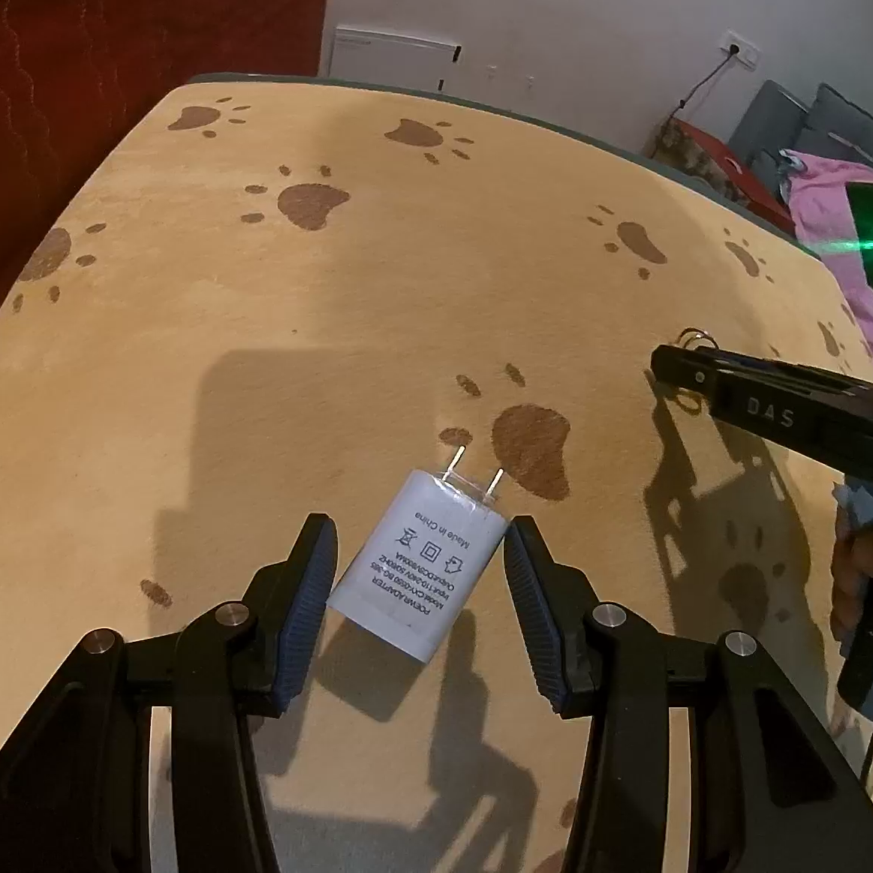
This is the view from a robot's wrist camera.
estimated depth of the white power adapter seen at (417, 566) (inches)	4.2
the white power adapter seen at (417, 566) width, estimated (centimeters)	2.8
